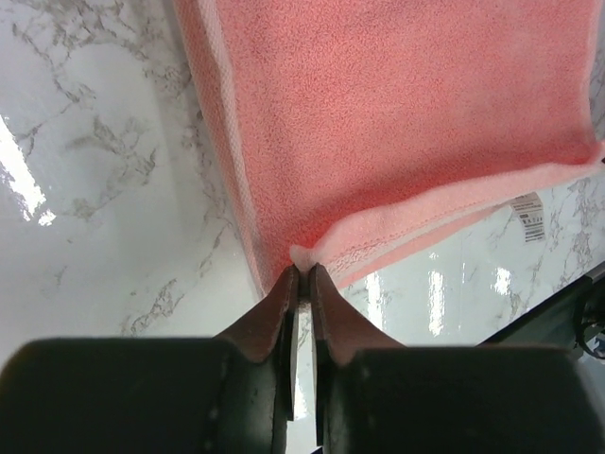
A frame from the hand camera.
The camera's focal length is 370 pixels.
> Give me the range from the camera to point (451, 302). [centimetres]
roughly 27.8cm
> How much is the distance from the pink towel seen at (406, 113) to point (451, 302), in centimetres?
roughly 15.5cm
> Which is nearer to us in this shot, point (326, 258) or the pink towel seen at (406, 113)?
point (326, 258)
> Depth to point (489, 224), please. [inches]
roughly 10.6in
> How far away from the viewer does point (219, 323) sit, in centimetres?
roughly 18.5cm
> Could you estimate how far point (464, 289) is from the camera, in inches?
roughly 11.1in
